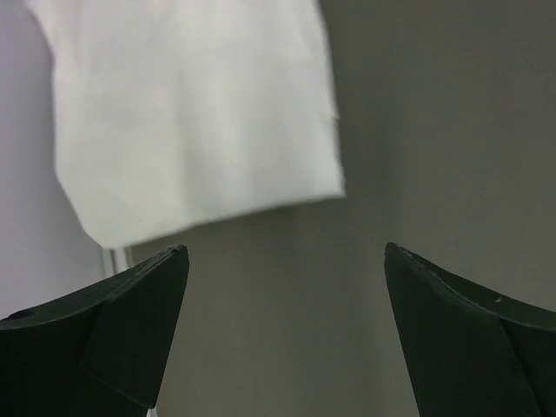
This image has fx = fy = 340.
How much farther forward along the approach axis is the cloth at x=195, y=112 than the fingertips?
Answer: Still 14.5 cm.
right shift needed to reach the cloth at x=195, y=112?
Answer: No
